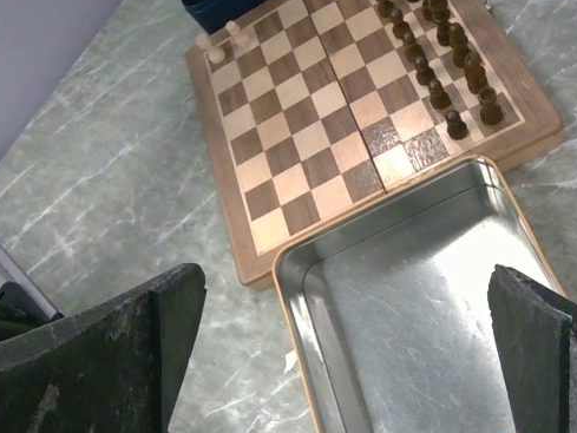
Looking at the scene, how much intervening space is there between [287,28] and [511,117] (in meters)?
0.250

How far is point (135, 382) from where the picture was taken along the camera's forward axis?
0.112 metres

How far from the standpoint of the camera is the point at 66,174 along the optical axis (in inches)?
25.08

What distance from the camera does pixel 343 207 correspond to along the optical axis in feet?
1.368

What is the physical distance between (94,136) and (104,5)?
0.203m

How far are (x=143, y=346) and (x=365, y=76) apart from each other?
38.2 cm

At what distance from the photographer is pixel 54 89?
711 mm

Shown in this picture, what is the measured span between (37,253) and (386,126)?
420 mm

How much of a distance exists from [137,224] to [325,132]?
22.7cm

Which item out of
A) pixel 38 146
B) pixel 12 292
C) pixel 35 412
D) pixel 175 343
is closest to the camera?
pixel 35 412

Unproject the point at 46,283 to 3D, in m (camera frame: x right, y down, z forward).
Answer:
(-0.254, 0.072, 0.586)

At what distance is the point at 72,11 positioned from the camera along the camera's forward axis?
0.698 meters

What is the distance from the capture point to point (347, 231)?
406 mm

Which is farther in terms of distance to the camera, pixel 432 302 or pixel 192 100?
pixel 192 100

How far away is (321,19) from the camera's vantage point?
0.500m

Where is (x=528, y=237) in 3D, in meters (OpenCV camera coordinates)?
(0.167, 0.015, 0.337)

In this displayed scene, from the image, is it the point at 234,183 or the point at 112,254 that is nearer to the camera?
the point at 234,183

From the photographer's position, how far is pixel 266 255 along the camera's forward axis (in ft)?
1.432

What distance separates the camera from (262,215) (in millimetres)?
452

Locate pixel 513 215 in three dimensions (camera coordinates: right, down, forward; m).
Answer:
(0.164, -0.001, 0.354)

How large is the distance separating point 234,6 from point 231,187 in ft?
0.675

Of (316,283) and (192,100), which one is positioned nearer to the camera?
(316,283)

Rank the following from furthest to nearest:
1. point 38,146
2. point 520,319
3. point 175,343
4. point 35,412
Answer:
point 38,146 > point 175,343 > point 520,319 > point 35,412
